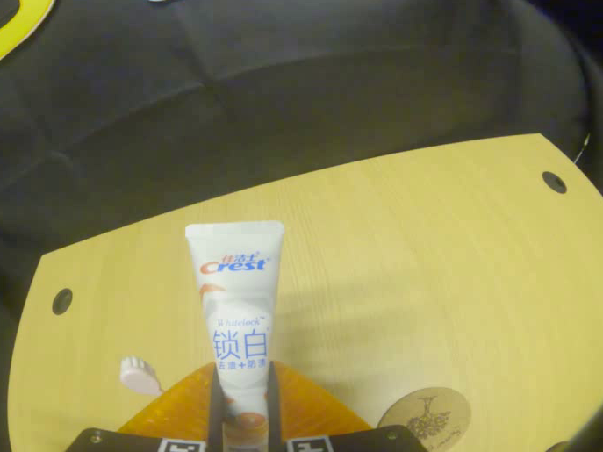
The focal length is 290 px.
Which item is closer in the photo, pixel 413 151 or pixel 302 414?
pixel 302 414

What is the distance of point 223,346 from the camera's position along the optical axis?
4.36 inches

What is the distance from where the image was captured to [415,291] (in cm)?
27.2

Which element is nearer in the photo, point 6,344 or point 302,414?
point 302,414

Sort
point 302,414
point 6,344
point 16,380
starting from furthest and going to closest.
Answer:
point 6,344 → point 16,380 → point 302,414

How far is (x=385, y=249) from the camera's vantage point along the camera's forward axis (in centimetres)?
31.3

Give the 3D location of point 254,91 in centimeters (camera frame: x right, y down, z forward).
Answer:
(-5.9, -24.0, 40.4)

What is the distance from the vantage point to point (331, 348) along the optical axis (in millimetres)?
243

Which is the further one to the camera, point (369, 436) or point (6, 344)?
point (6, 344)

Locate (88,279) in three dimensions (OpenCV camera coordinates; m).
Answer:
(-0.337, 0.087, 0.363)

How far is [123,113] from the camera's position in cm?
38.1

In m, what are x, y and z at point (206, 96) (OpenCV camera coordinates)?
(-0.131, -0.235, 0.395)

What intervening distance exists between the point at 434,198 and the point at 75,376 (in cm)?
54.5

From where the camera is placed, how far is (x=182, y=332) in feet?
0.896

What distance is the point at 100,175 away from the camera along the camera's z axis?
44.8 cm

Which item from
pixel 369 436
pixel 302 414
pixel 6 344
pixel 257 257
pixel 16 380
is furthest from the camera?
pixel 6 344

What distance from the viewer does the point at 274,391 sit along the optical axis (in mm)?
112

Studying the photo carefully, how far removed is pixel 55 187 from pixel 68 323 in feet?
1.114

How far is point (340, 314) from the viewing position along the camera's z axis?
0.877 feet

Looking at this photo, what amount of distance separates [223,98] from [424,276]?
390mm

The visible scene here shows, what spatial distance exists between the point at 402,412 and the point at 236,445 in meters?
0.155

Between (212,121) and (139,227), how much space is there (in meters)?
0.233

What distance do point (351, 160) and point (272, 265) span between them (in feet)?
1.369
